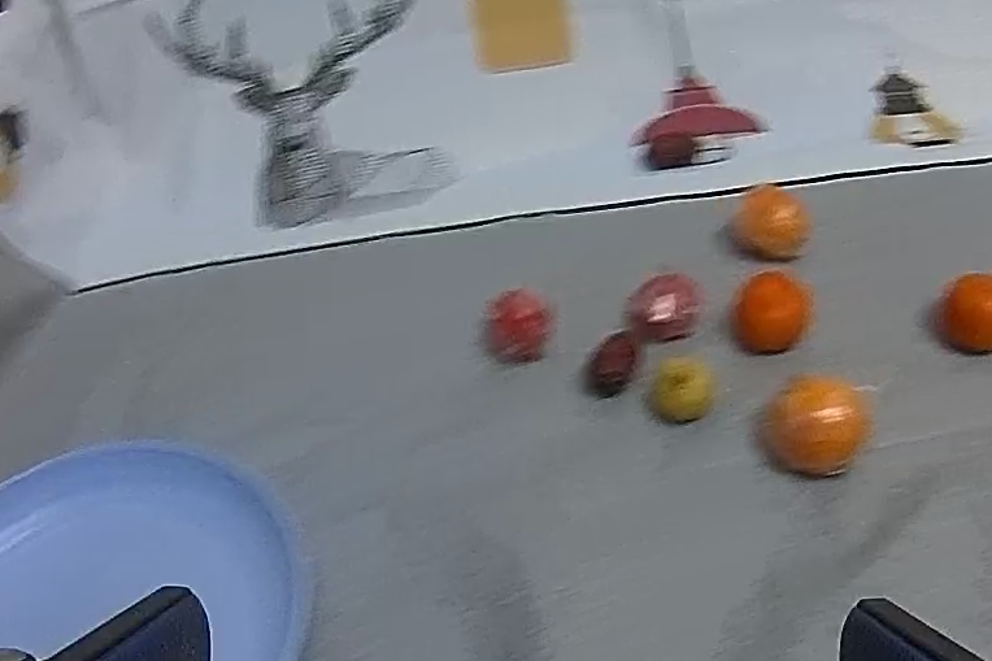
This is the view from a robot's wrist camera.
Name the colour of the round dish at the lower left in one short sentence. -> The dish is light blue.
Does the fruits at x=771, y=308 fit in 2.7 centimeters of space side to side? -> no
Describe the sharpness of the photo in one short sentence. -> The photo is blurry, as if the camera was moving.
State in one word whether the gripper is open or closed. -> Open
